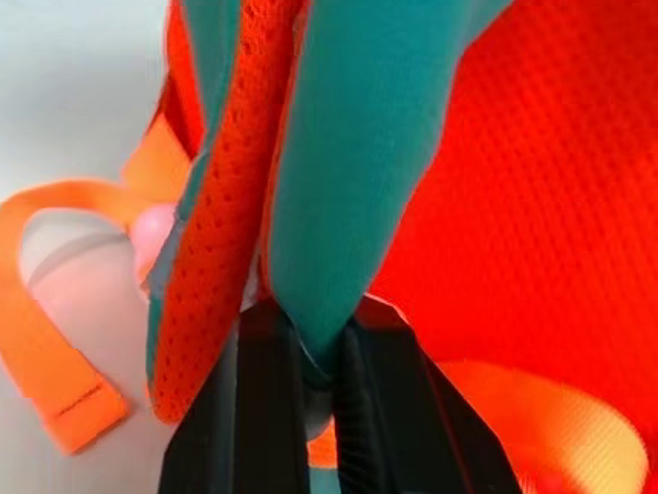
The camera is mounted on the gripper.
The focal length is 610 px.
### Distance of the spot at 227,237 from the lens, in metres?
0.091 metres

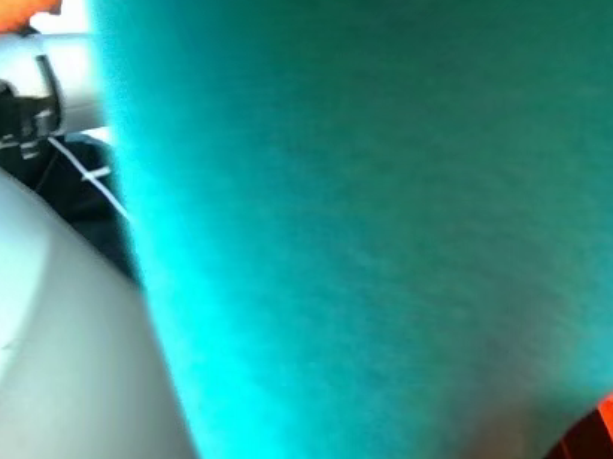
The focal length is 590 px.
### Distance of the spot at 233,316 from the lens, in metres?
0.056 metres

